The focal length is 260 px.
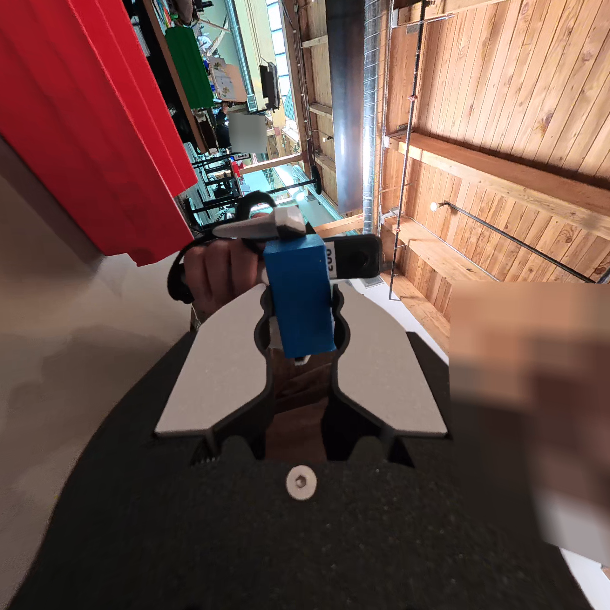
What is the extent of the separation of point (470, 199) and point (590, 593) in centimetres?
391.4

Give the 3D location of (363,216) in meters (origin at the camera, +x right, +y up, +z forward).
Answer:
(1.052, 1.591, 4.620)

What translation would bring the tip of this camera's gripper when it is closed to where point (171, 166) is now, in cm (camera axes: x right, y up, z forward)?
(-21.3, 21.1, 26.6)

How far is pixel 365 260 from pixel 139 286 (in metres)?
0.302

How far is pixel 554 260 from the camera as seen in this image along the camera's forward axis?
7.712ft

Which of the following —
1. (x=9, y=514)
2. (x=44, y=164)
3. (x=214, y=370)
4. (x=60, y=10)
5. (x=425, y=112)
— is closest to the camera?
(x=214, y=370)

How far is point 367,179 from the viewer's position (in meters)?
3.838

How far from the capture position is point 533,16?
6.704 feet

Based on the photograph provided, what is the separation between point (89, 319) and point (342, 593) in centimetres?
29.2

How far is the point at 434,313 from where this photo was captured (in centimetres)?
439.2

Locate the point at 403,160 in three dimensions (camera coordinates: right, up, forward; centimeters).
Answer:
(153.0, 225.4, 399.4)

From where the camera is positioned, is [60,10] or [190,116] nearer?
[60,10]

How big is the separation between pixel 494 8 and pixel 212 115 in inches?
109.17

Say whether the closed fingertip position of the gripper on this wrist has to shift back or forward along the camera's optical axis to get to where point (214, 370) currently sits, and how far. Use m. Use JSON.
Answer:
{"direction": "back", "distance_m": 0.066}

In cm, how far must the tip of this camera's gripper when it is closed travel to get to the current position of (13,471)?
19.8

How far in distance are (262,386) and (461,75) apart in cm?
406.4

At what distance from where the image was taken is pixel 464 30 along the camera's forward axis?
8.547ft

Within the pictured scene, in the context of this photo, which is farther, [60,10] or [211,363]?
[60,10]

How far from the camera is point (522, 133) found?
93.57 inches

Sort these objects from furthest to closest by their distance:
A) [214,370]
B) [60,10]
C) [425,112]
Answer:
[425,112], [60,10], [214,370]

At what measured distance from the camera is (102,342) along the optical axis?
248 mm

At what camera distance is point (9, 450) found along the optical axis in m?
0.149

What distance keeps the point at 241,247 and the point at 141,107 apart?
314 millimetres

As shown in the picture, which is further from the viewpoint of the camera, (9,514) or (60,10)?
(60,10)

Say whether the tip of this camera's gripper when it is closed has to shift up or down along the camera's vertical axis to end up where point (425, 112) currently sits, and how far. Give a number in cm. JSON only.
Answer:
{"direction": "up", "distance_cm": 256.0}

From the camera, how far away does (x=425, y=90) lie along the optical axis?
10.846ft

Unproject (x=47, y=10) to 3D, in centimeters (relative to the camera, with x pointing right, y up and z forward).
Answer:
(-16.6, 19.0, 16.5)
